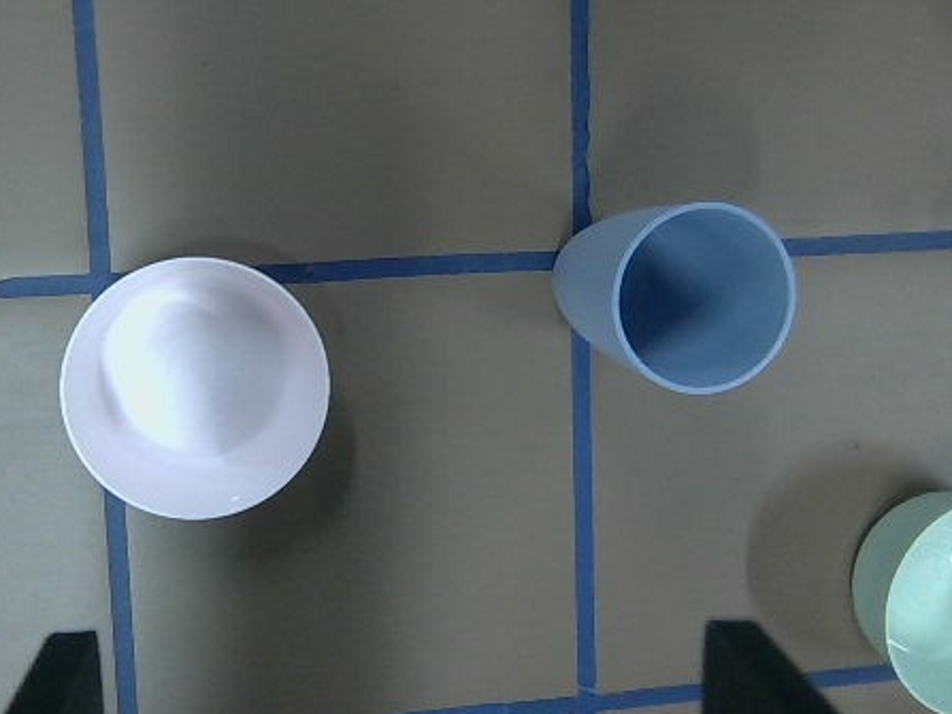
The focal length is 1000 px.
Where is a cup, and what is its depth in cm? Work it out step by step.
Position in the image: (680, 290)
Edge pixels: (556, 298), (795, 298)
Apparent span = 795 − 556 = 239 px
Real span ≈ 10.6 cm
Distance = focal length × real span / apparent span = 1000 × 10.6 / 239 = 44.4 cm
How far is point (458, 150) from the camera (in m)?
0.489
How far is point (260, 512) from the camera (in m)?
0.504
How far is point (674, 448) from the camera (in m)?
0.524
